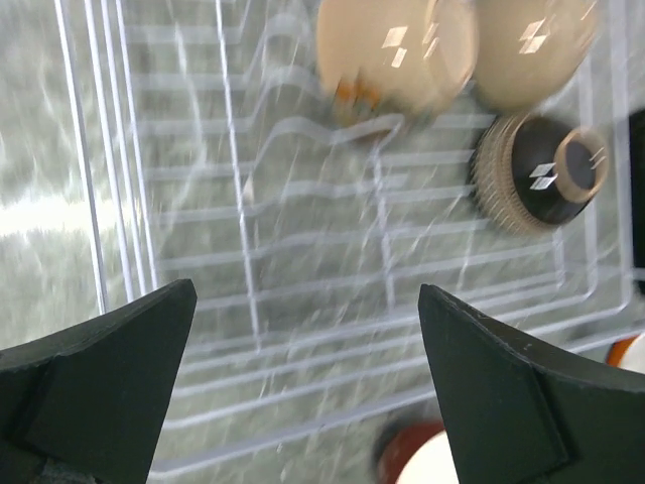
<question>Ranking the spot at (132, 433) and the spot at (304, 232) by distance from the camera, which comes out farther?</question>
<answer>The spot at (304, 232) is the more distant one.</answer>
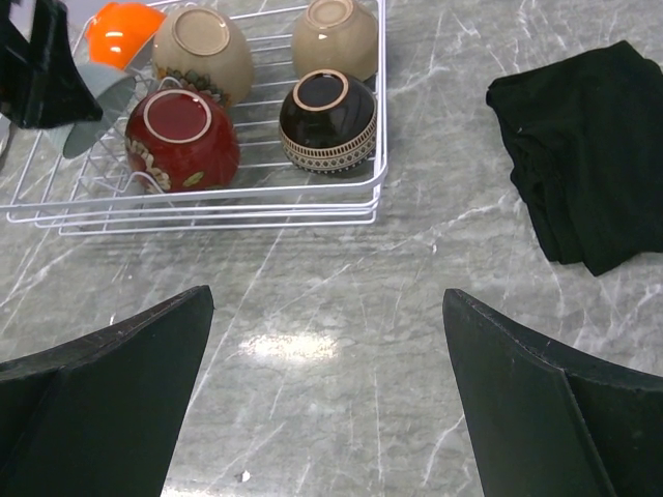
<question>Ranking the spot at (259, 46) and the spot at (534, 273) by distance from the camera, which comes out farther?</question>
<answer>The spot at (259, 46) is the more distant one.</answer>
